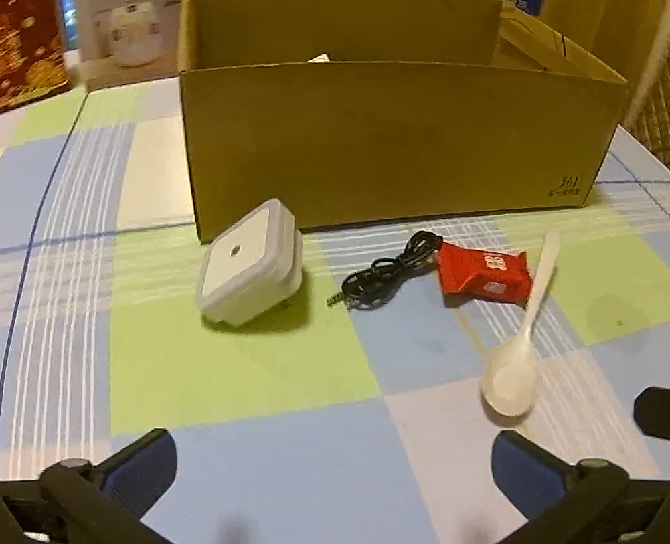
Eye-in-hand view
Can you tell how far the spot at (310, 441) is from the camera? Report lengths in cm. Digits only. 24.3
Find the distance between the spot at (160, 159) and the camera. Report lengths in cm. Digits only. 41.7
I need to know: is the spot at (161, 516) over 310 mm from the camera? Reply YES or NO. NO
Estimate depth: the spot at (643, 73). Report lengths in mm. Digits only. 917
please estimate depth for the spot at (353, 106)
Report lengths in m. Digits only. 0.291
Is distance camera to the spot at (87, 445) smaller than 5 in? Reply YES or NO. NO
